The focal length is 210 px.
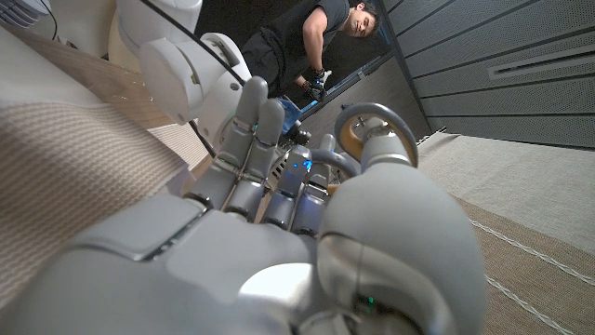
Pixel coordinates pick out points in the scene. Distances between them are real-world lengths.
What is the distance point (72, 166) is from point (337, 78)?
2063mm

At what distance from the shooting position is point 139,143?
16.4 centimetres

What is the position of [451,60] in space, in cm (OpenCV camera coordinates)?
(115.0, -80.2, 158.1)

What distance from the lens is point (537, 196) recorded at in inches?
21.25

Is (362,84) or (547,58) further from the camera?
(362,84)

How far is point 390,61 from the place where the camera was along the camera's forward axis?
78.09 inches

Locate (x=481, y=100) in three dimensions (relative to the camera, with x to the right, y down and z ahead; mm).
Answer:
(1345, -513, 1543)

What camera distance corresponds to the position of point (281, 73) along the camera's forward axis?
4.933 feet

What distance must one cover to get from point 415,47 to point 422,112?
58.1 centimetres

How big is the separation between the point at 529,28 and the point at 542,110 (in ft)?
1.499

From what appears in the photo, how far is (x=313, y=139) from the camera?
2003 millimetres

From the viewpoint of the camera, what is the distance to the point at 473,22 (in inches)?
51.53

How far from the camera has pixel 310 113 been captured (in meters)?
1.964

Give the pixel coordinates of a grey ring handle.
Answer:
(343, 124)

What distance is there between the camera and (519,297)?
41.4 centimetres

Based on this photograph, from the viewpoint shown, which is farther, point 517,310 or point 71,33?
point 71,33

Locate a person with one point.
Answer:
(307, 46)

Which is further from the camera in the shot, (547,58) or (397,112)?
(397,112)

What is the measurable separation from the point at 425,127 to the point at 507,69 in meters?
0.872
